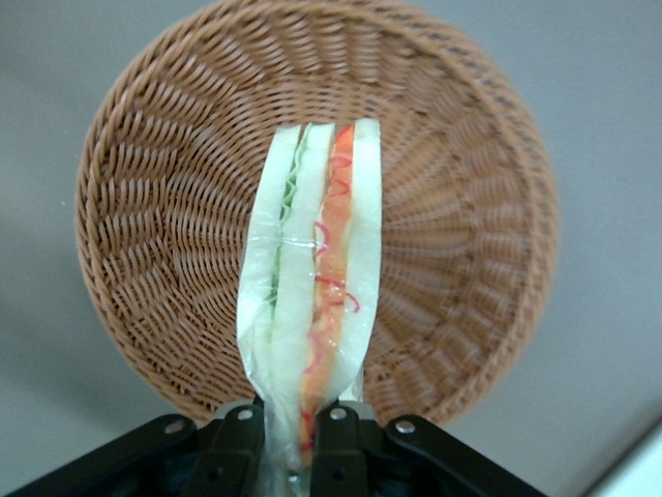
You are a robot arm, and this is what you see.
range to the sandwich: 14.9 cm
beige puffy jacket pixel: not in view
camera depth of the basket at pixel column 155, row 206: 28.0 cm
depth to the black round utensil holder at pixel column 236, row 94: not visible
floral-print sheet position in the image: not visible
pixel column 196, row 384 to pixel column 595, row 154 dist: 31.9 cm
